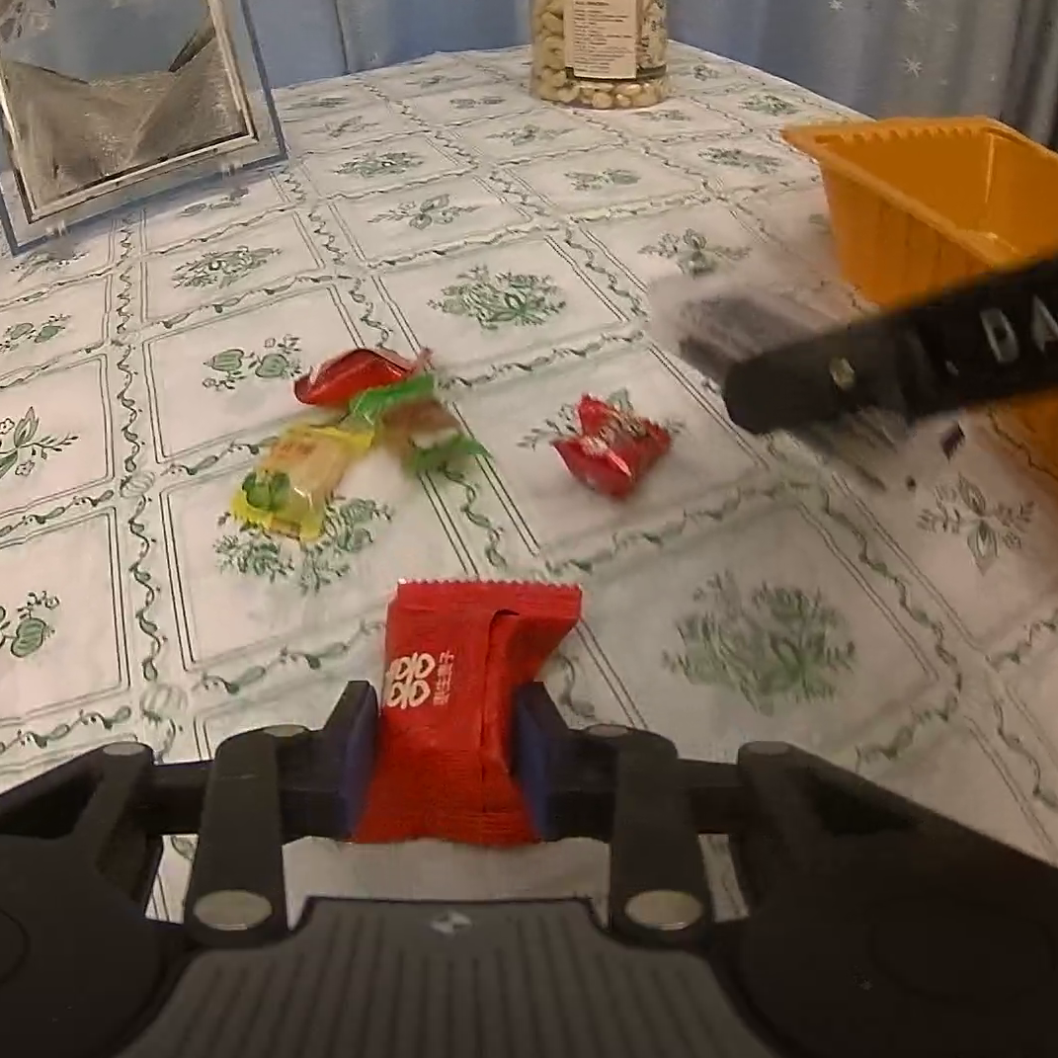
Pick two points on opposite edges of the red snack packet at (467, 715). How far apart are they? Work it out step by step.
Real size ≈ 5.4 cm
Edge pixels: (449, 839), (488, 581)
Apparent size = √((488 − 449)² + (839 − 581)²) = 261 px
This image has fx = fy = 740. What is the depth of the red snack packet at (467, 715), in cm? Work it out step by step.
Depth = focal length × real size ÷ apparent size = 740 × 5.4 ÷ 261 = 15.3 cm
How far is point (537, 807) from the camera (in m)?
0.100
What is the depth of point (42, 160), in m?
0.339
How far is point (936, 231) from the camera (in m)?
0.212
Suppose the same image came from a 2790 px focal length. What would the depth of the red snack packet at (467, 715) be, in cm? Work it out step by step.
Depth = focal length × real size ÷ apparent size = 2790 × 5.4 ÷ 261 = 57.7 cm
